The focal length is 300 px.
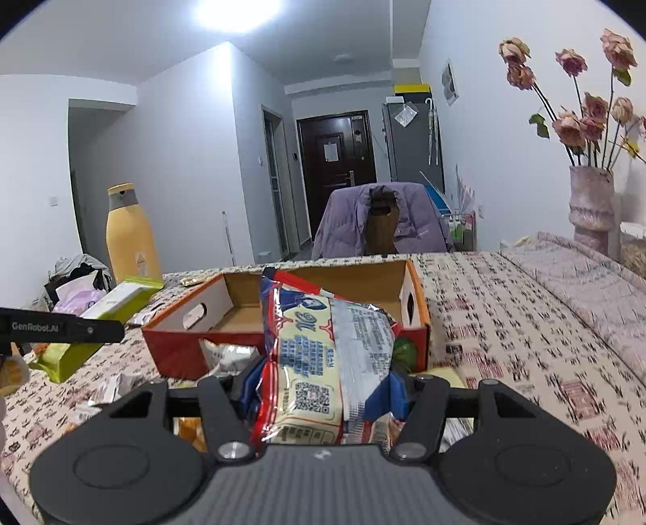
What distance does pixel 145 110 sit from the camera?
2.544m

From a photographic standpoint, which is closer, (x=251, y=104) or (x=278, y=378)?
(x=278, y=378)

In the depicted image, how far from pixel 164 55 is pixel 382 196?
2938mm

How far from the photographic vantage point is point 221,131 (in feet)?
8.328

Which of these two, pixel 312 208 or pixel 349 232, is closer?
pixel 349 232

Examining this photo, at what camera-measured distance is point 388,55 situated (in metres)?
2.938

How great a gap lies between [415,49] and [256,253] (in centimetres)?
298.7

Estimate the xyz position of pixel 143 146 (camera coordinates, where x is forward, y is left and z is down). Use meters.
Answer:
(2.701, 2.063, -1.661)

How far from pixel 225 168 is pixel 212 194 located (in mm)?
302

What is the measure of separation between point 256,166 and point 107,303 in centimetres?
318.3

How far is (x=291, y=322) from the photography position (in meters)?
0.126

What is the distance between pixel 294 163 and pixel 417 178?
7.276 ft

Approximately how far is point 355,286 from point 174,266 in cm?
319.8

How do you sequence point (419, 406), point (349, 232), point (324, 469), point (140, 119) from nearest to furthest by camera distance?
point (324, 469), point (419, 406), point (349, 232), point (140, 119)

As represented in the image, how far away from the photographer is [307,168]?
4.618 m

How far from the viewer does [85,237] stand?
3284 mm

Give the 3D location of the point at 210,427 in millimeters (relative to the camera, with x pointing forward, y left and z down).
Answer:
(63, 27, 32)

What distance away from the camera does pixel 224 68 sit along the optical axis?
90.32 inches

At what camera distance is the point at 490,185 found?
1.480m

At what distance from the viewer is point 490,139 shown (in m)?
1.323

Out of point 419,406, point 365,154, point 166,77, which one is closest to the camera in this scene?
point 419,406

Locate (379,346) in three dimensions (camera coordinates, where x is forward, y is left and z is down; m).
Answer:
(0.123, -0.023, 0.023)

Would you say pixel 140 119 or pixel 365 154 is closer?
pixel 140 119
